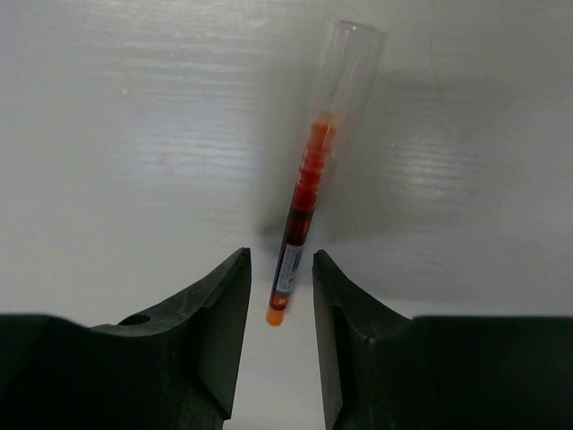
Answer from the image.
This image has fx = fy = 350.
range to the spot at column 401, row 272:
6.3 in
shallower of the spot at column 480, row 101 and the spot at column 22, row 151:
the spot at column 480, row 101
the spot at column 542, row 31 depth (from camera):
3.9 in
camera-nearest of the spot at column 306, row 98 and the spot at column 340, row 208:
the spot at column 306, row 98
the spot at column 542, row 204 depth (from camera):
5.2 in
